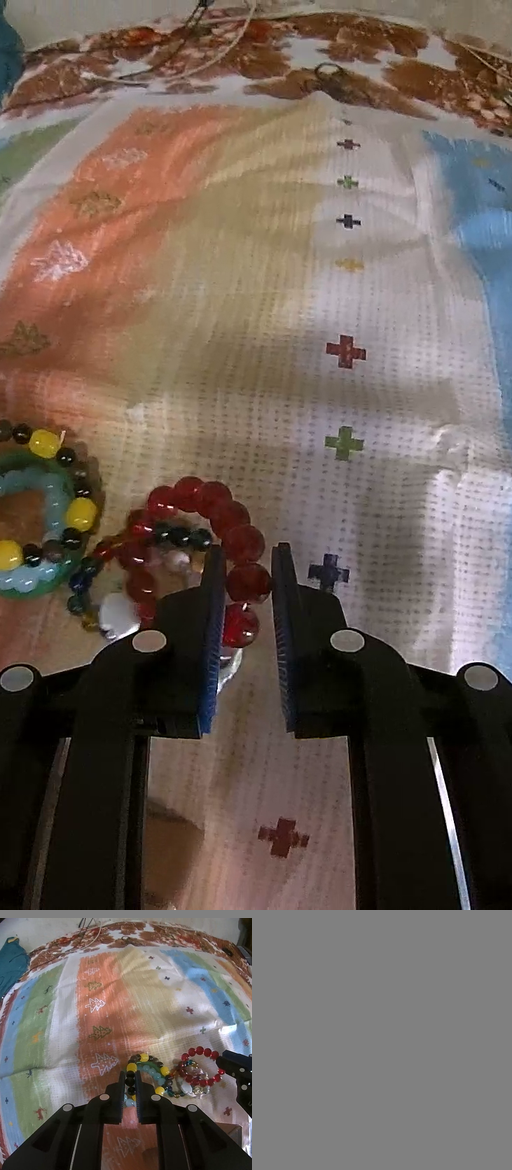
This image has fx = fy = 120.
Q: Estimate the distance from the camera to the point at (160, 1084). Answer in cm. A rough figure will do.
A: 16 centimetres
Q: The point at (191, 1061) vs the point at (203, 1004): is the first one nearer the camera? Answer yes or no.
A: Yes
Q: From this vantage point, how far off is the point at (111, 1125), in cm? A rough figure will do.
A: 14 centimetres
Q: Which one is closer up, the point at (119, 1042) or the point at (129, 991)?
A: The point at (119, 1042)
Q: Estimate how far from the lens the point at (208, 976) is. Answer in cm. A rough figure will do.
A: 29 centimetres
